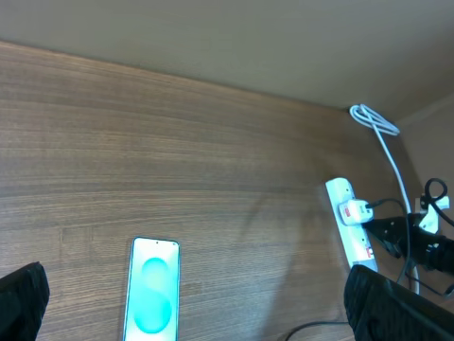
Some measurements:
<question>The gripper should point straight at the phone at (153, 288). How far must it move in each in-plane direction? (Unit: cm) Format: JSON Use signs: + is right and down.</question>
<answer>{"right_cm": -6.3, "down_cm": 24.7}</answer>
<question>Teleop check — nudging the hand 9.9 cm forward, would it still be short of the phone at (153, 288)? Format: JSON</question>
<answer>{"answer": true}</answer>
